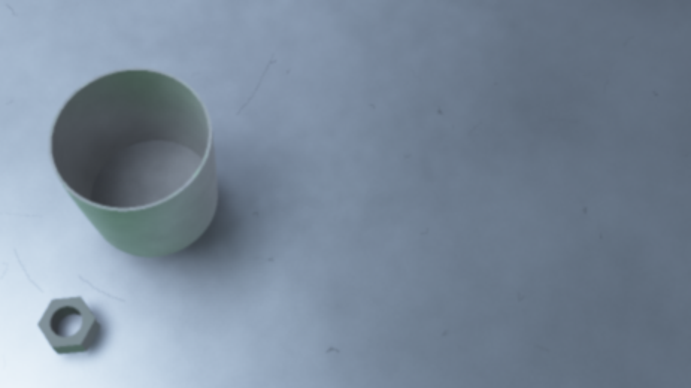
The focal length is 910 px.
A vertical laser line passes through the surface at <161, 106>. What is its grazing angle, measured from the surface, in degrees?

4

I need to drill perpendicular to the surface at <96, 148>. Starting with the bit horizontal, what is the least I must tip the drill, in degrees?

4

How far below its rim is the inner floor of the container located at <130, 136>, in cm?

4.9

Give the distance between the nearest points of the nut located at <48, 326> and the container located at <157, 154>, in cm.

2.5

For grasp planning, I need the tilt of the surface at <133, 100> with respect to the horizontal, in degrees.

87

